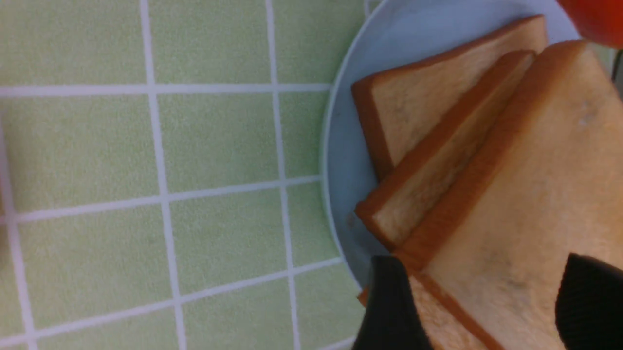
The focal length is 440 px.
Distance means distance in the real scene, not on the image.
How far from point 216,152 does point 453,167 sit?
0.10 metres

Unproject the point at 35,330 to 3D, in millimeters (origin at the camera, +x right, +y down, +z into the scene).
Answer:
(-98, 53, 155)

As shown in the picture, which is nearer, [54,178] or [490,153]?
[54,178]

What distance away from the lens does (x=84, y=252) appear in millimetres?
161

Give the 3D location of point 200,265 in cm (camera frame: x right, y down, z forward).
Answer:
(-4.7, 3.5, 18.2)

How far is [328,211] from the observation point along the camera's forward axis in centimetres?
19.4

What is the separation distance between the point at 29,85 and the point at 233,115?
0.237ft

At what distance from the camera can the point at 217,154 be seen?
0.18 meters

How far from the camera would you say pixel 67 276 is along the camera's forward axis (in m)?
0.16

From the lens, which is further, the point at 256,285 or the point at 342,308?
the point at 342,308

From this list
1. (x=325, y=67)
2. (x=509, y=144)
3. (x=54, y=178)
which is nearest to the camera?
(x=54, y=178)

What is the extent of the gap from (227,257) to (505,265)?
11.4cm

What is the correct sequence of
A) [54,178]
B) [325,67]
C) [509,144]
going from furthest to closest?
1. [325,67]
2. [509,144]
3. [54,178]

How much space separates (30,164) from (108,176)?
2.5cm

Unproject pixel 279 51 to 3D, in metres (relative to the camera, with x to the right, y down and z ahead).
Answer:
(-0.015, -0.056, 0.193)

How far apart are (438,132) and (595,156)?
0.231 ft

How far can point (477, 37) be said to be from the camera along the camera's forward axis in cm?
22.8

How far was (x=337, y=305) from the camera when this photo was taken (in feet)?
0.70

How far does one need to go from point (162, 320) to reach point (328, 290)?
77 millimetres

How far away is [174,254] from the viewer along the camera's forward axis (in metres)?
0.18

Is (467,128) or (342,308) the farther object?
(342,308)

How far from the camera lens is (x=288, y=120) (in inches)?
7.75

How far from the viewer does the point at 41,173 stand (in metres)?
0.15
